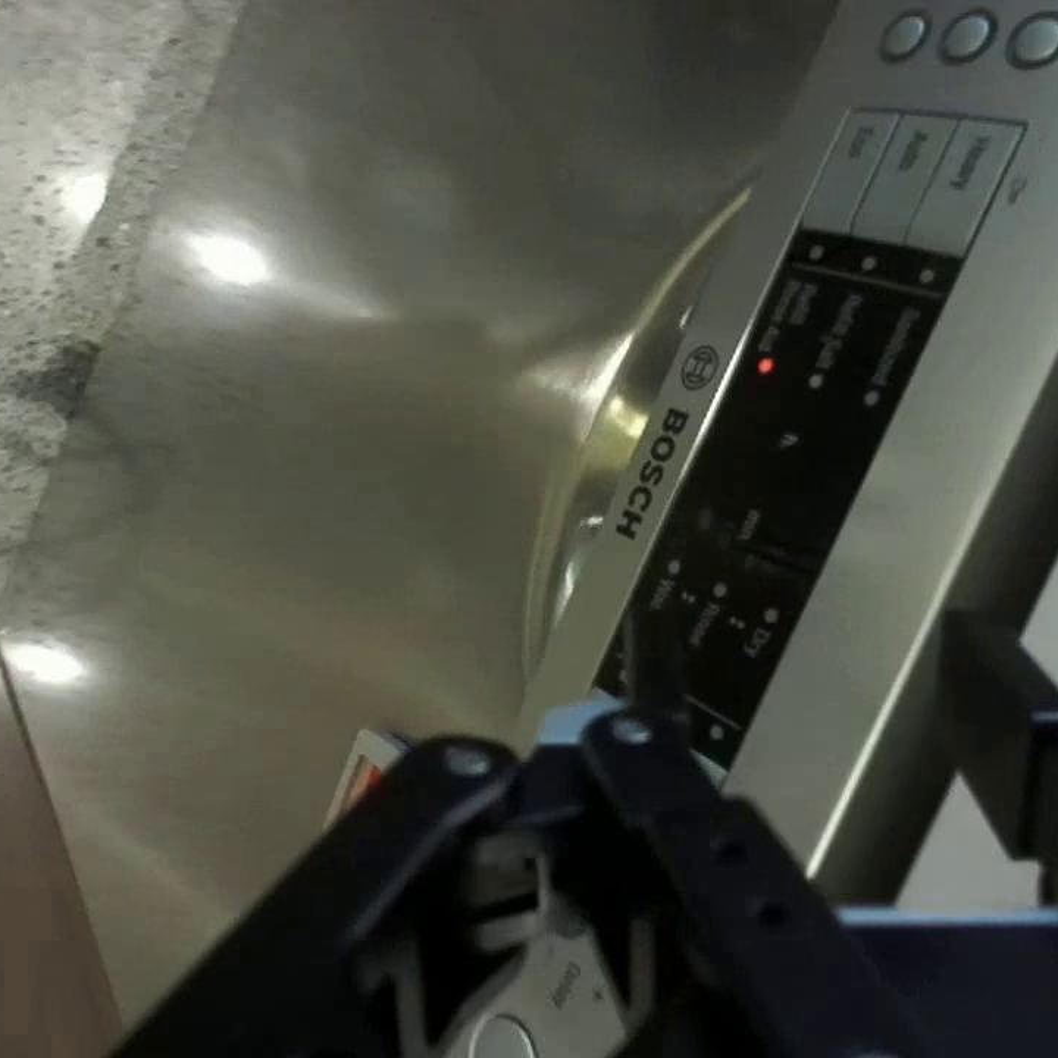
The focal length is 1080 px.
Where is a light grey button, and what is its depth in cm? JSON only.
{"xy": [985, 141], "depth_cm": 22.9}
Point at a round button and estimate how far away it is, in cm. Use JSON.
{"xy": [1036, 53], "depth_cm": 22.6}
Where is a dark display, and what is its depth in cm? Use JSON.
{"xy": [860, 291], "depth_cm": 24.1}
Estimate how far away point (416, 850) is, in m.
0.102
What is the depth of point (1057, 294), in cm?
21.3
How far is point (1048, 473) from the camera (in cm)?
21.6
